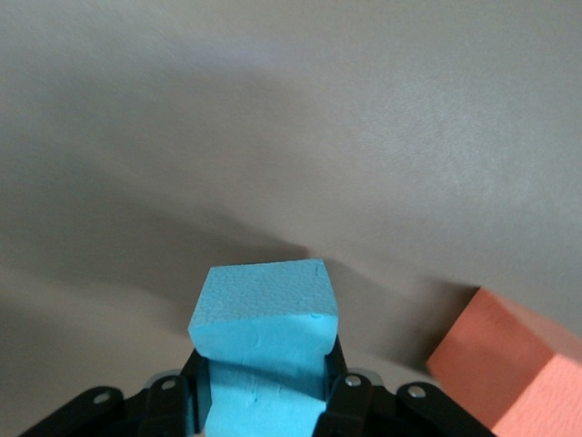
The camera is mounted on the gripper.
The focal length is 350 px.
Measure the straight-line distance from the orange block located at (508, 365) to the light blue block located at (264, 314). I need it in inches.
4.8
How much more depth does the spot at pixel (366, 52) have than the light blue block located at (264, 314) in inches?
1.5
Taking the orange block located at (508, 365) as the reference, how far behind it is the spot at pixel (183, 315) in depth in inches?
1.9
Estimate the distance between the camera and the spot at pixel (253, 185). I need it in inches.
7.4
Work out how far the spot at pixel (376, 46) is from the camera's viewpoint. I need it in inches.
6.6
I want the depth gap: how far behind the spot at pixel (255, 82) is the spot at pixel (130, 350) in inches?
1.8
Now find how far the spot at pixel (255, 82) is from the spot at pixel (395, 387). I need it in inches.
7.9
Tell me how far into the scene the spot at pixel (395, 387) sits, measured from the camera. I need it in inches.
8.9
